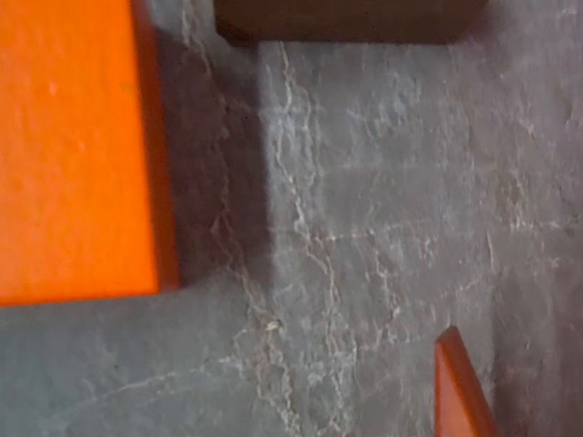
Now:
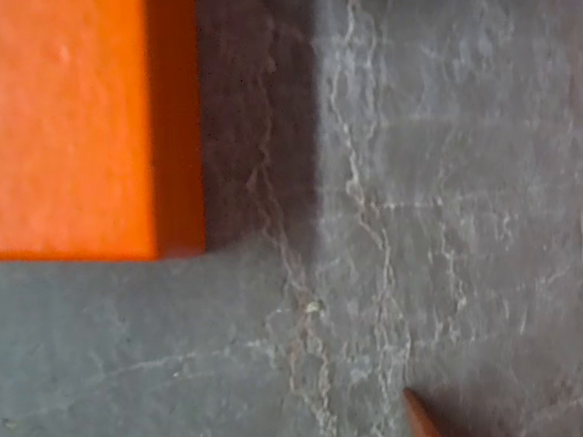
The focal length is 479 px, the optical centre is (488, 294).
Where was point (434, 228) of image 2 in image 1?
[369, 253]
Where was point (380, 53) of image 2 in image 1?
[315, 118]
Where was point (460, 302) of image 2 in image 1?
[395, 311]
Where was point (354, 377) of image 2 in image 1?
[311, 380]
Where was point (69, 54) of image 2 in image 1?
[85, 145]
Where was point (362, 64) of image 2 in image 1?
[301, 127]
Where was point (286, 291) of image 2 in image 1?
[249, 314]
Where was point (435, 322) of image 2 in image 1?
[375, 329]
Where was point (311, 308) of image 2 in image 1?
[271, 327]
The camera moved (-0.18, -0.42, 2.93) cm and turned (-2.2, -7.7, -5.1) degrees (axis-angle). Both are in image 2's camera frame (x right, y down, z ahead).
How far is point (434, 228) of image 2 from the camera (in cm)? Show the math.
Same point in image 1: (369, 253)
Lens distortion: small
Corrected for the turn = (369, 253) rotated by (2.2, 7.7, 5.1) degrees = (440, 228)
Parallax in x = 440 - 434 = 6 px, too small to triangulate
Depth by eye ~ 11.1 cm
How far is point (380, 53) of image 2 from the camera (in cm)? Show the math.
Same point in image 1: (315, 118)
Lens distortion: small, but non-square pixels can throw off triangulation
Depth by eye ~ 10.4 cm
